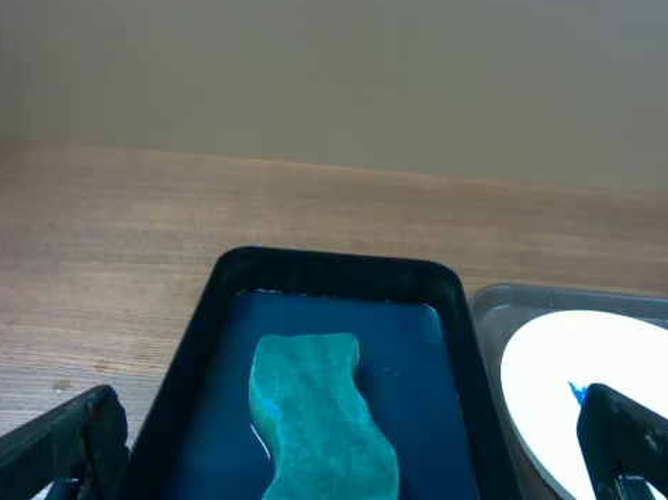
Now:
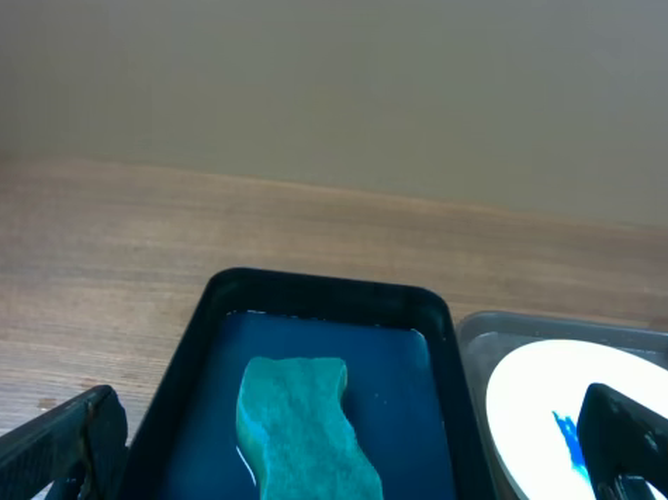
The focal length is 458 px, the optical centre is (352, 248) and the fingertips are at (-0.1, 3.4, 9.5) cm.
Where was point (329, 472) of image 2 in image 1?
[343, 446]
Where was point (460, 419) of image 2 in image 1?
[475, 392]
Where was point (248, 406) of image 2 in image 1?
[260, 383]
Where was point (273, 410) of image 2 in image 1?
[285, 387]
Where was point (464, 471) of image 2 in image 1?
[480, 442]
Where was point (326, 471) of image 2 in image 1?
[340, 445]
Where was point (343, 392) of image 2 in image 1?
[356, 367]
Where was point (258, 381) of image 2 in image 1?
[269, 358]
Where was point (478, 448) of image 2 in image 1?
[495, 422]
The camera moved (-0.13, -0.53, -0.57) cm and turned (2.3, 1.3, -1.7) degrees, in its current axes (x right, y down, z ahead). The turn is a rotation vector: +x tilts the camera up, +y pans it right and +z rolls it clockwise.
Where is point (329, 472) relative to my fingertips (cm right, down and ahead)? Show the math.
In image 1: (343, 446)
Lens distortion: small
Without the rotation = (343, 446) rotated by (-2.3, -1.3, 1.7) degrees = (326, 468)
Disparity in y = 468 - 472 = -4 px, too small to triangulate
Estimated depth: about 23.5 cm
Right of the camera = (x - centre x) * depth / focal length = (329 - 352) * 23.5 / 458 = -1.2 cm
Down from the camera = (y - centre y) * depth / focal length = (472 - 248) * 23.5 / 458 = 11.5 cm
From the fingertips = (right, down, depth) - fingertips = (-1.2, 11.5, 23.5) - (-0.1, 3.4, 9.5) = (-1.1, 8.1, 14.0) cm
Is that point where the fingertips would close? no
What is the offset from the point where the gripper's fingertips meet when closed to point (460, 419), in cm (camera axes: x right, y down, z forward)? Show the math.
In image 1: (475, 392)
Lens distortion: small
Without the rotation = (475, 392) rotated by (-2.3, -1.3, 1.7) degrees = (461, 415)
Disparity in y = 415 - 419 = -4 px, too small to triangulate
Estimated depth: about 28.6 cm
Right of the camera = (x - centre x) * depth / focal length = (460 - 352) * 28.6 / 458 = 6.7 cm
Down from the camera = (y - centre y) * depth / focal length = (419 - 248) * 28.6 / 458 = 10.7 cm
From the fingertips = (right, down, depth) - fingertips = (6.7, 10.7, 28.6) - (-0.1, 3.4, 9.5) = (6.8, 7.3, 19.1) cm
Is that point where the fingertips would close? no
